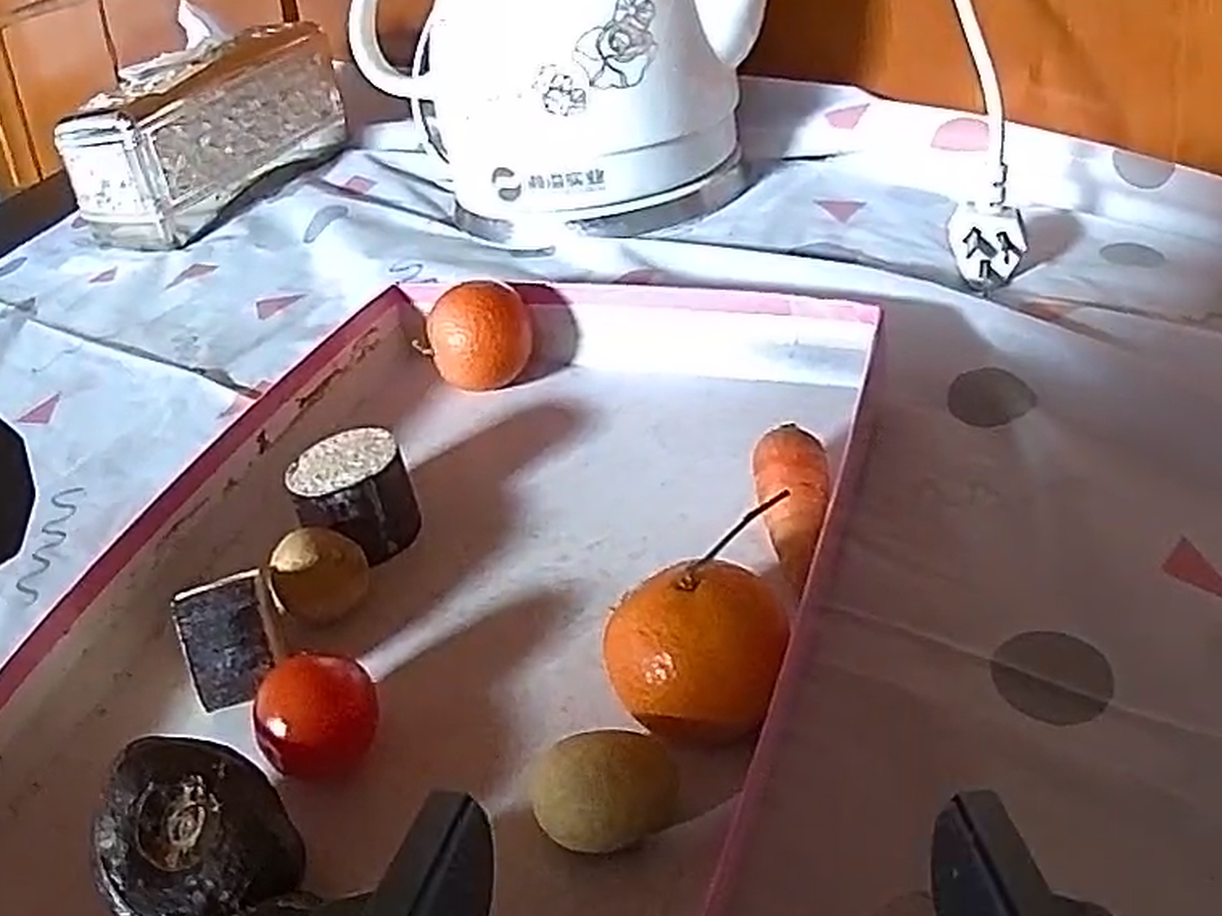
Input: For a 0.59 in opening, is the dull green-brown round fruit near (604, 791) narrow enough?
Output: Nope.
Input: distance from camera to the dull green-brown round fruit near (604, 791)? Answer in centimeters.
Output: 18.5 cm.
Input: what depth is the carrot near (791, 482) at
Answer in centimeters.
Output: 26.0 cm.
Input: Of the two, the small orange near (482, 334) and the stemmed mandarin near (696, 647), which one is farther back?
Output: The small orange.
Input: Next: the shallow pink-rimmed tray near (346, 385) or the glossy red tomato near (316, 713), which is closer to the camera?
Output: The glossy red tomato.
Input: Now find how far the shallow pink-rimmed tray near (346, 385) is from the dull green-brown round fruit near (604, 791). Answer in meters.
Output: 0.209 m.
